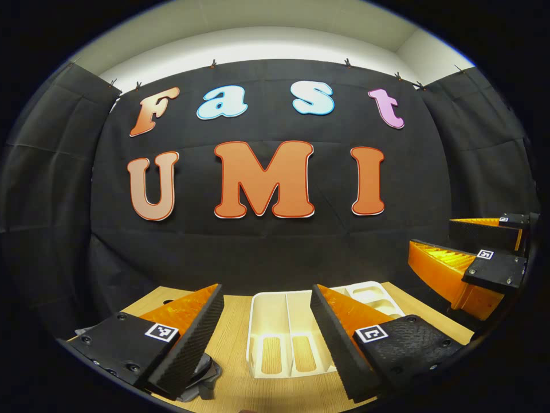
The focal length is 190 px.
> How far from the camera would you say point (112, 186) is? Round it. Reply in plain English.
The distance between the lens and point (112, 186) is 0.56 metres.
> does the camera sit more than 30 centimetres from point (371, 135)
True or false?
true
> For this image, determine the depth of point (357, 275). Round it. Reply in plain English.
Along the camera's viewing axis, point (357, 275) is 0.59 metres out.
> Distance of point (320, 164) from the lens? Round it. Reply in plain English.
The range from the camera to point (320, 164) is 0.54 metres.
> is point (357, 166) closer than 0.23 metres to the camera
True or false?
false
